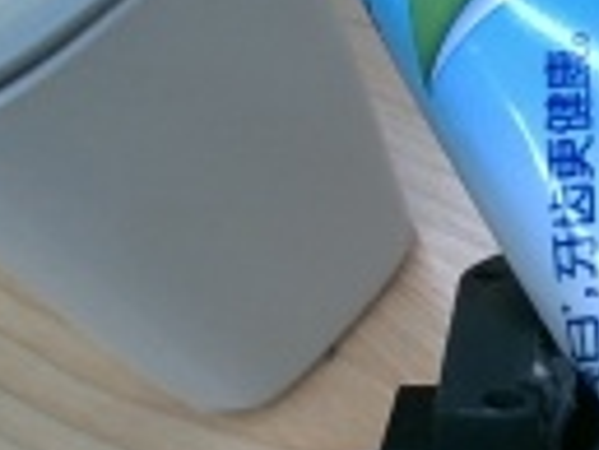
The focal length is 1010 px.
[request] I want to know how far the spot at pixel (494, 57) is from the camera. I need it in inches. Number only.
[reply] 3.1
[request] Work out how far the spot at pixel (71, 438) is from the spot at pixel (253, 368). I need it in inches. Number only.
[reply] 2.1
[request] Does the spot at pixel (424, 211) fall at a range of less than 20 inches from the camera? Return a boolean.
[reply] True
